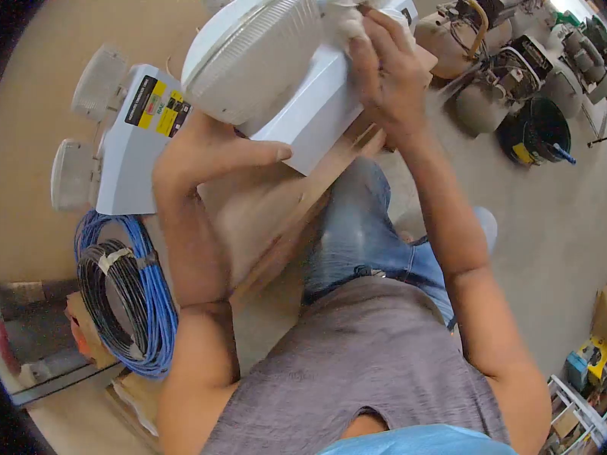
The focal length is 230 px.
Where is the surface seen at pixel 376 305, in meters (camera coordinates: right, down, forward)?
(0.111, 0.121, 0.334)

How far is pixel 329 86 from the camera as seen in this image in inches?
8.03

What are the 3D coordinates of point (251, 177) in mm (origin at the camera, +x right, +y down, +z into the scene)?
(-87, -82, 374)

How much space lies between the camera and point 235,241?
1.270 ft

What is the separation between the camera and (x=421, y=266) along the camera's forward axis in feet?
1.503

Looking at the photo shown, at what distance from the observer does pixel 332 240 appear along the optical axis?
0.496 meters

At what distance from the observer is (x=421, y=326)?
0.278 metres

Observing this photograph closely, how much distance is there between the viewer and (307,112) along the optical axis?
0.696ft

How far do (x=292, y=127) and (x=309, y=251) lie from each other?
319mm

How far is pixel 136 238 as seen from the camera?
405mm

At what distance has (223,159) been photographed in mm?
197

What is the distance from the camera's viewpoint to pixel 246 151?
201mm

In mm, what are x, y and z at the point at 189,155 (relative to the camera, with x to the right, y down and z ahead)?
(-107, -66, 191)
